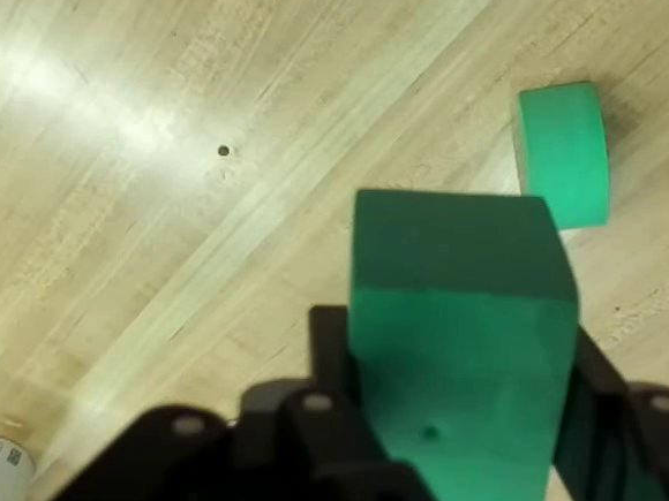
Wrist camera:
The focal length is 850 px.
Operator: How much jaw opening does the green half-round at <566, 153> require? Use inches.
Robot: 1.7 inches
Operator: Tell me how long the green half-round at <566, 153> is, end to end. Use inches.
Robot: 2.9 inches
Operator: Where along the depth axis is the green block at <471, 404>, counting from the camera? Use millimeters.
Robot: 147 millimeters
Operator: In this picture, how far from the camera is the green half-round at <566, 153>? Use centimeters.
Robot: 41.3 centimeters
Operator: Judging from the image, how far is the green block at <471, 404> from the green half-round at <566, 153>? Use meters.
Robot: 0.297 meters
